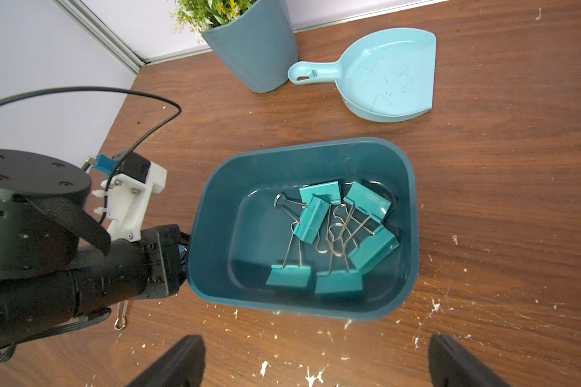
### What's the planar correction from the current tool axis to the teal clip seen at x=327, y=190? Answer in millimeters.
30 millimeters to the right / 27 millimeters down

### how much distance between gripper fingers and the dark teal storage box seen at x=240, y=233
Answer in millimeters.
about 265 millimeters

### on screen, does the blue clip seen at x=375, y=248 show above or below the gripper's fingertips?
above

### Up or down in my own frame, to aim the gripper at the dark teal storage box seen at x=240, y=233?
down

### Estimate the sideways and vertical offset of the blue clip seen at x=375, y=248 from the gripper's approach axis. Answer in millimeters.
77 millimeters to the right / 62 millimeters down

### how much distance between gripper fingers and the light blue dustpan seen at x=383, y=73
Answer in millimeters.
about 372 millimeters

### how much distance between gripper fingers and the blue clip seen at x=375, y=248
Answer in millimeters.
about 183 millimeters

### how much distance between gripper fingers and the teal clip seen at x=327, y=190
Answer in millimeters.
about 222 millimeters

